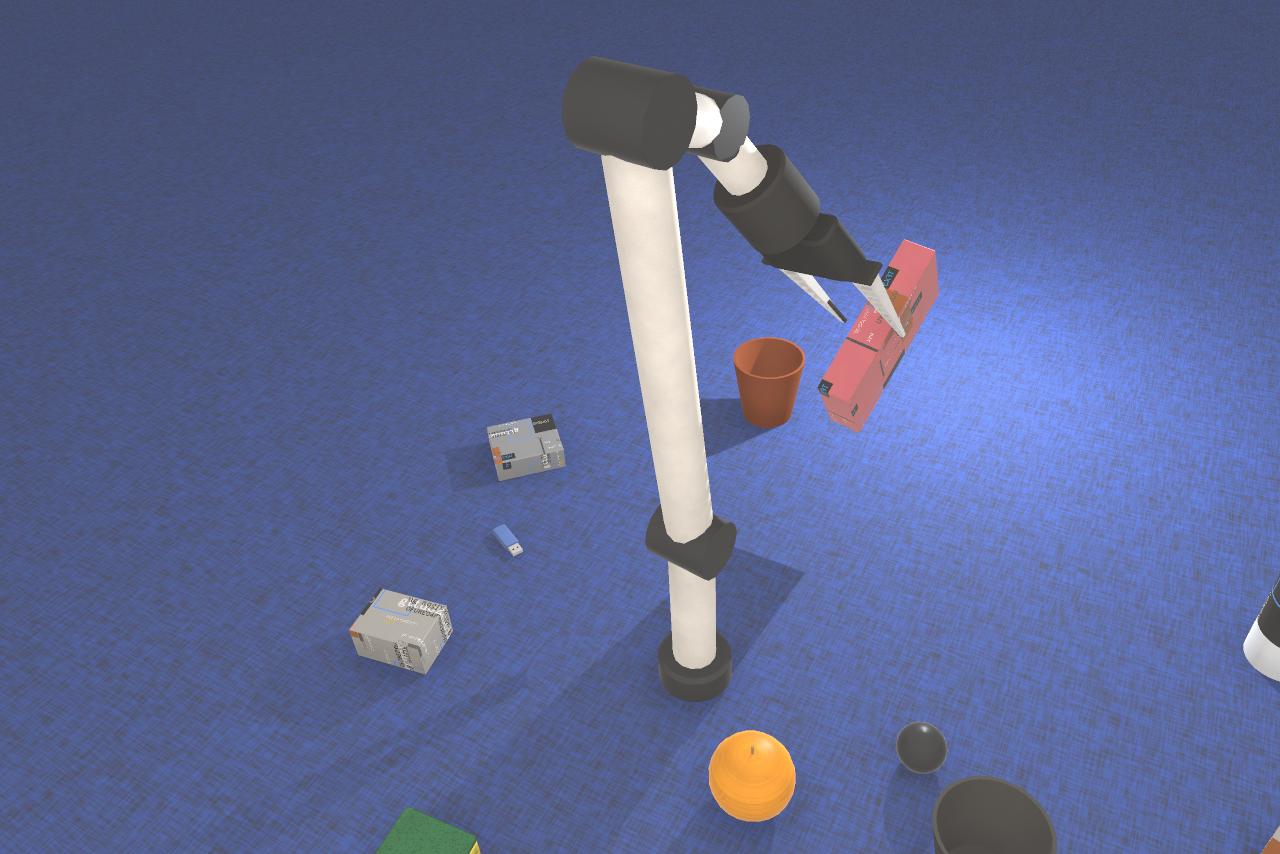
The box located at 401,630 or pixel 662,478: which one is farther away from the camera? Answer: box located at 401,630
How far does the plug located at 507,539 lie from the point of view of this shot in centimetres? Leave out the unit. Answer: 110.0
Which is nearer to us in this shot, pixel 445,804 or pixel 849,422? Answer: pixel 445,804
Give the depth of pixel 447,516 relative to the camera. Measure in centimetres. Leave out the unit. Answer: 114.6
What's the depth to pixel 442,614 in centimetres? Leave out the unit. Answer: 98.5
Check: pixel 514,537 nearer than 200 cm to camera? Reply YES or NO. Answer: YES
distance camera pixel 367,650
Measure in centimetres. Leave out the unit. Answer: 98.5
